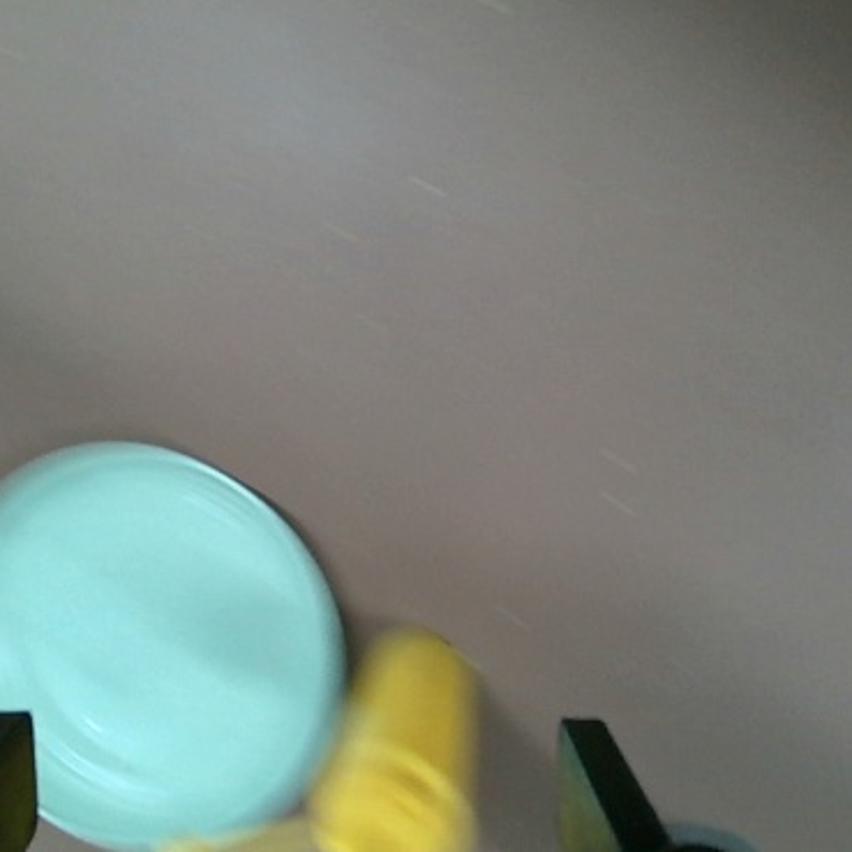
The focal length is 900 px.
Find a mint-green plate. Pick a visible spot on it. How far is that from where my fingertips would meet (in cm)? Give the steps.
Where the fingertips would meet: pixel (302, 738), depth ~ 16.4 cm
Mint-green plate: pixel (135, 603), depth ~ 45.2 cm
Ahead = object depth - fingertip depth = 45.2 - 16.4 = 28.8 cm
Right of the fingertips ~ -10.4 cm
Down from the fingertips ~ 3.7 cm
Distance = sqrt(ahead**2 + right**2 + down**2) = sqrt(28.8**2 + (-10.4)**2 + 3.7**2) = 30.8 cm
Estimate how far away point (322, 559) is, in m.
0.441
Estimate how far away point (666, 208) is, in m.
0.409
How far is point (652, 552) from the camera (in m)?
0.418
